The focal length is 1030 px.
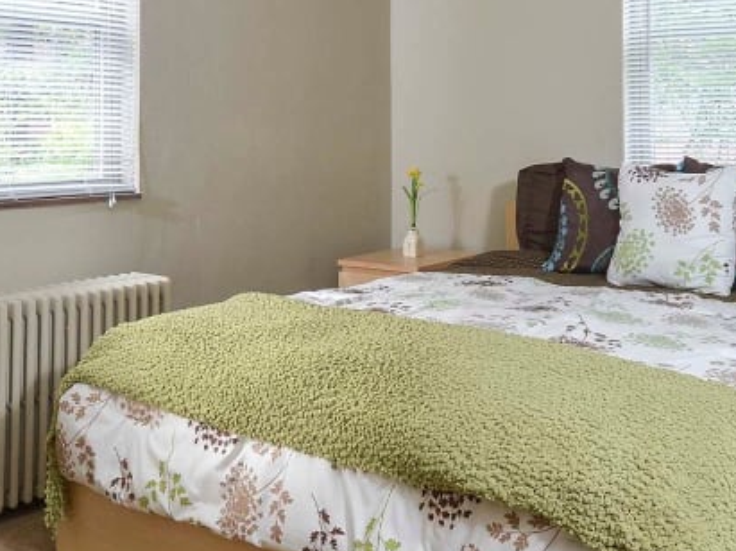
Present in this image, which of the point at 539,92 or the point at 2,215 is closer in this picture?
the point at 2,215

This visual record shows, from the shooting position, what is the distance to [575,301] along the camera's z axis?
3.11 metres

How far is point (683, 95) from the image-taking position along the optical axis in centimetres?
407

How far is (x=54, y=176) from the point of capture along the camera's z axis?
141 inches

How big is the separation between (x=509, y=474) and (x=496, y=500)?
0.16ft

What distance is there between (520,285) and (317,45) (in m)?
1.72

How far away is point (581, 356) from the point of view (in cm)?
226

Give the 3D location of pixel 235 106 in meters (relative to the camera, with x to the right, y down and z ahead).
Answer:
(-0.54, -0.69, 4.18)

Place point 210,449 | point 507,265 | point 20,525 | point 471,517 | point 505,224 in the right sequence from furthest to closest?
point 505,224, point 507,265, point 20,525, point 210,449, point 471,517

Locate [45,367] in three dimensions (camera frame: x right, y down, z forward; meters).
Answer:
(-1.02, 0.29, 3.31)

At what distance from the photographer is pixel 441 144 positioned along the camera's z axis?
15.8 feet

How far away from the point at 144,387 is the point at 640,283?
1714mm

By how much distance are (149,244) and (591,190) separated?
1.67 metres

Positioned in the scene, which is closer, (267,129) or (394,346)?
(394,346)

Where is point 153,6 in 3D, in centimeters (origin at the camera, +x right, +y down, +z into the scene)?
(-80, -101, 382)

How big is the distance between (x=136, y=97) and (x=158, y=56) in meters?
0.19

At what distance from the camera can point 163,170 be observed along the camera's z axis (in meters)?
3.92

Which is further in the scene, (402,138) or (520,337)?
(402,138)

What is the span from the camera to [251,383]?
2.29m

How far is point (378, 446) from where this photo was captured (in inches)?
78.3

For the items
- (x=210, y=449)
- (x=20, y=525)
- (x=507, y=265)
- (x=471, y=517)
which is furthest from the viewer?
(x=507, y=265)

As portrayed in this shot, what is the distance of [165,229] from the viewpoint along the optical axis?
3958mm

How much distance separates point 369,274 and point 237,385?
2.04m
